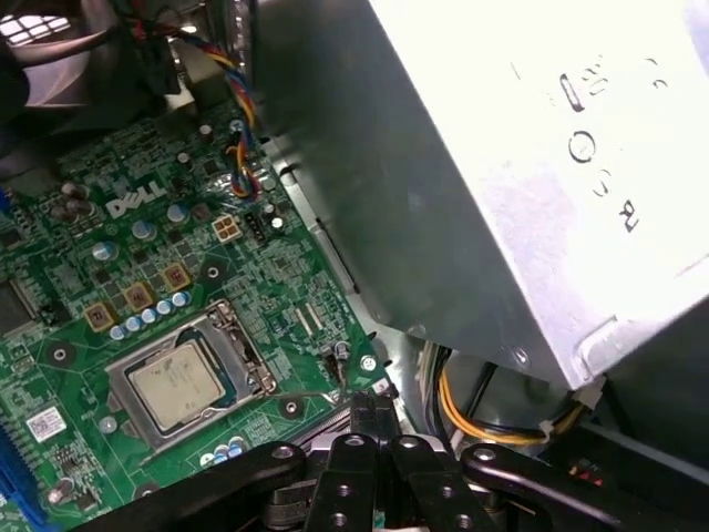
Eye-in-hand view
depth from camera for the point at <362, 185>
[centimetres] 13.7 centimetres
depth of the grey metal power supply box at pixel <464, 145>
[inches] 3.2 inches
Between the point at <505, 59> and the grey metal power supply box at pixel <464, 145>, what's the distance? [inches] 0.8 inches
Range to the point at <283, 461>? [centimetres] 9.5 centimetres
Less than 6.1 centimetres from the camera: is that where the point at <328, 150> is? nope
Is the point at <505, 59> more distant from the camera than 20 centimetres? nope
